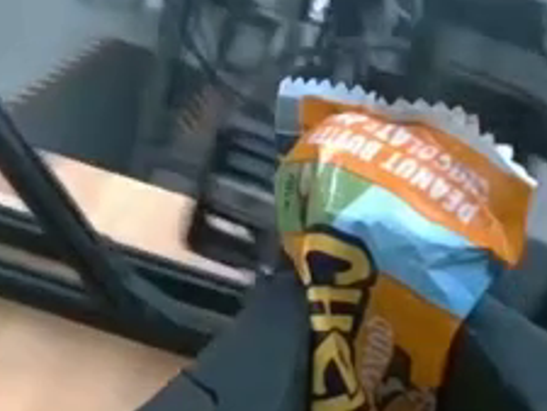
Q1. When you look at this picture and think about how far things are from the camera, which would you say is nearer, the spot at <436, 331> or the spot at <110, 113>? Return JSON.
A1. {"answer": "spot at <436, 331>"}

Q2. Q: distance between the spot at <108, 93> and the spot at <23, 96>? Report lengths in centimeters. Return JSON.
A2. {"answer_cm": 26.1}

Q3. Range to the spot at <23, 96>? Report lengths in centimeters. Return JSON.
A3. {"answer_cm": 234.3}

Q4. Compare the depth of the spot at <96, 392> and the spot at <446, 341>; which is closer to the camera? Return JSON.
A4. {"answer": "spot at <446, 341>"}

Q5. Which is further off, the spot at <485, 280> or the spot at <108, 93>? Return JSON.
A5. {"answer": "spot at <108, 93>"}

